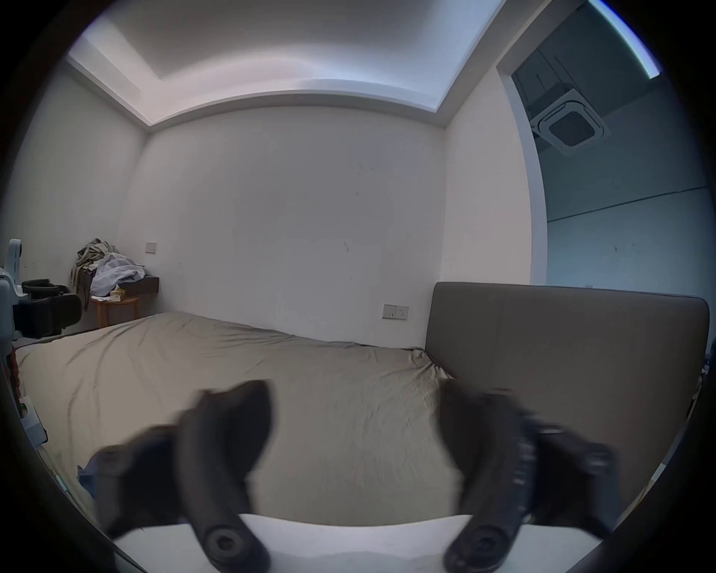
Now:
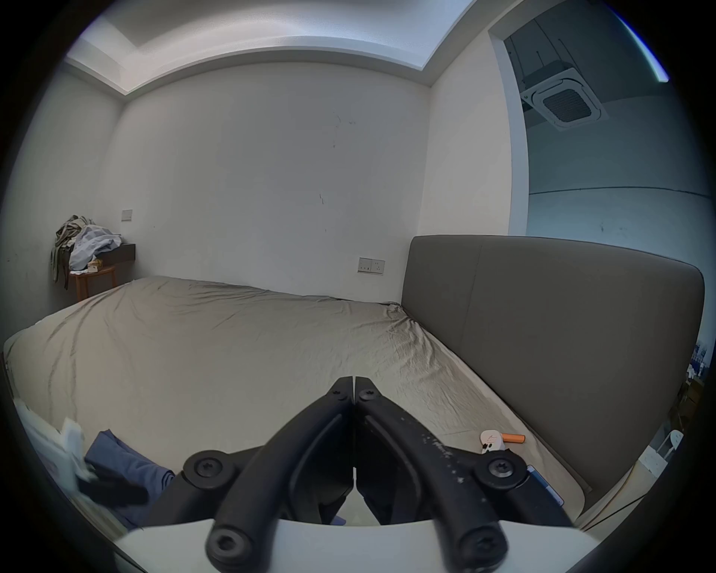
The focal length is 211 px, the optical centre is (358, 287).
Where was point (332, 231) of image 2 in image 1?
[357, 278]
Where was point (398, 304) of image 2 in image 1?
[422, 350]
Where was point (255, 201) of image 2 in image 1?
[281, 247]
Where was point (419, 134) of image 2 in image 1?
[437, 179]
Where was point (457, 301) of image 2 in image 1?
[483, 349]
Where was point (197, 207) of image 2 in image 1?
[223, 249]
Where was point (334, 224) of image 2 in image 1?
[359, 272]
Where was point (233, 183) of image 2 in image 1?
[259, 228]
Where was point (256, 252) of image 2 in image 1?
[282, 297]
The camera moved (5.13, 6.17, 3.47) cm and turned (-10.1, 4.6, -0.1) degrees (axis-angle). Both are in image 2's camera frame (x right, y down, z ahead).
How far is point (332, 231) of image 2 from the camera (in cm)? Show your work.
Same point in image 1: (357, 278)
Lens distortion: small
With the camera's turn undone = (357, 278) rotated by (10.1, -4.6, 0.1) degrees = (340, 240)
Shift in y = 240 − 231 = 9 px, too small to triangulate
Depth ≈ 135.4 cm
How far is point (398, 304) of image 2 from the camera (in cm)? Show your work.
Same point in image 1: (422, 350)
Lens distortion: small
With the camera's turn undone = (422, 350) rotated by (10.1, -4.6, 0.1) degrees = (402, 310)
Shift in y = 310 − 304 = 6 px, too small to triangulate
Depth ≈ 150.7 cm
